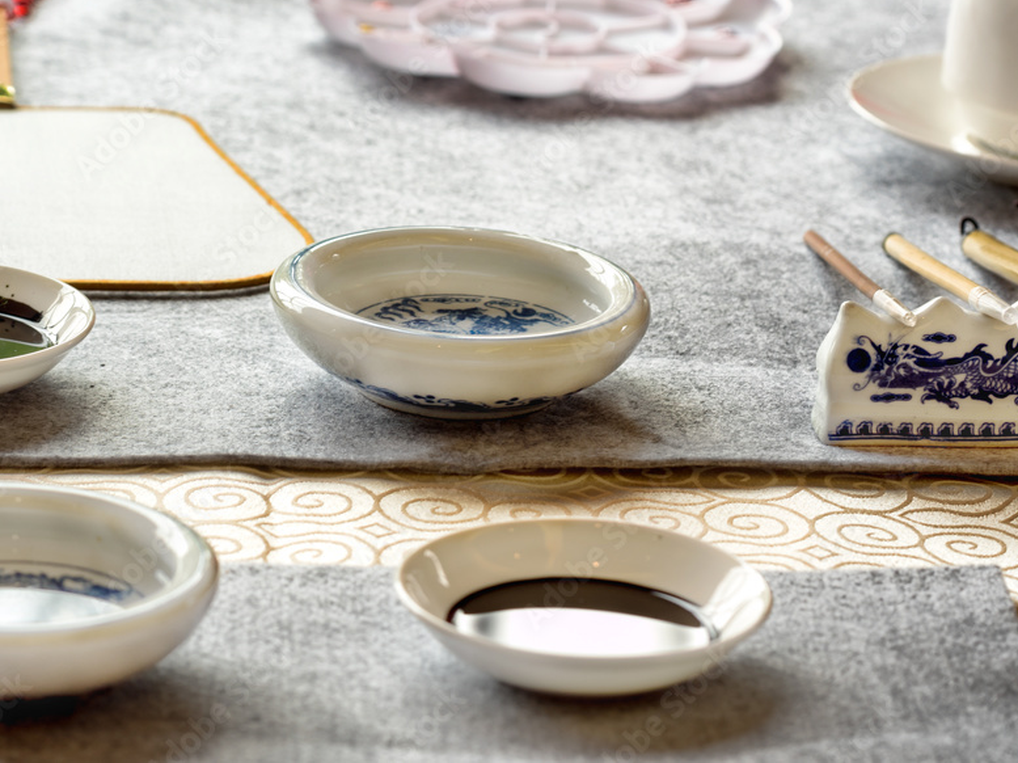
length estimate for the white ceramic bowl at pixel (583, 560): 85 mm.
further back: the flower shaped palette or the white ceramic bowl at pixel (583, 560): The flower shaped palette.
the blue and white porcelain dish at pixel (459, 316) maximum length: 103 mm.
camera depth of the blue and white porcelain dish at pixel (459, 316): 587 mm.
